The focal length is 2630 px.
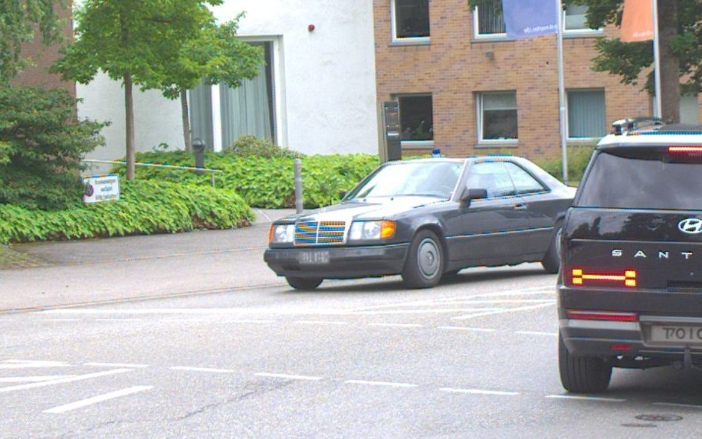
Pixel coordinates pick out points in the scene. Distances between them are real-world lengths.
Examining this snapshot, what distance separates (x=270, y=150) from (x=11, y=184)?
1102 centimetres

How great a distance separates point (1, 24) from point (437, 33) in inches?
1810

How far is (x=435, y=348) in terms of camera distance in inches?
778

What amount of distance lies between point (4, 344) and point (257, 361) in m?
2.81

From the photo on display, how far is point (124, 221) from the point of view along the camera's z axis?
3711 cm

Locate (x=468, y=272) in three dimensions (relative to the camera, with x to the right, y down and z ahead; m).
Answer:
(1.21, 0.54, 27.05)

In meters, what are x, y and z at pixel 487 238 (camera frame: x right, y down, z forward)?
(1.42, 0.20, 27.42)

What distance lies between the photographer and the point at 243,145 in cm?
4996

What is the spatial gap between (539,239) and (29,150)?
1016 centimetres

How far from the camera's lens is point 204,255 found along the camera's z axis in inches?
1346

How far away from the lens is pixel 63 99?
3701 cm

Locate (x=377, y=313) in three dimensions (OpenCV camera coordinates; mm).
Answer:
(235, 841, 23638)

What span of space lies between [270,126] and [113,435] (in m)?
36.4

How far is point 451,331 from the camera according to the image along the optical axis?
21.2 meters

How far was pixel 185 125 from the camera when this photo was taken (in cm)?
4884

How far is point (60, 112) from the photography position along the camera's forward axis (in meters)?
36.6

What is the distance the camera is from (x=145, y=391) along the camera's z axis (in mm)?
16642

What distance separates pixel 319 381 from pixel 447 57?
5943 centimetres
